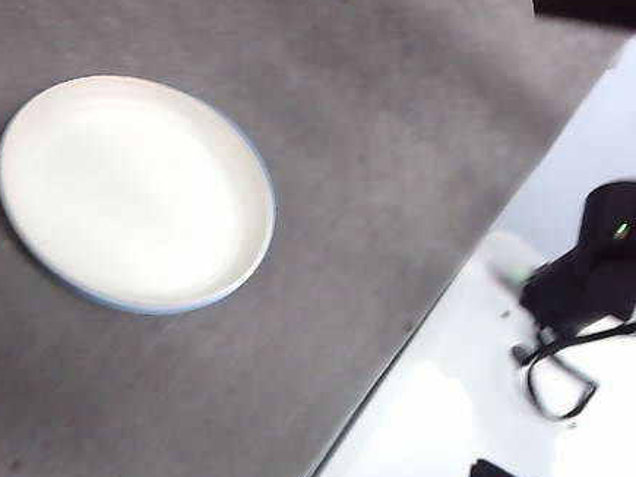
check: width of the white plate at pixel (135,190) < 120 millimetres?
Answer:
No.
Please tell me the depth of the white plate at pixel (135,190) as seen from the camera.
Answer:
Roughly 0.513 metres.
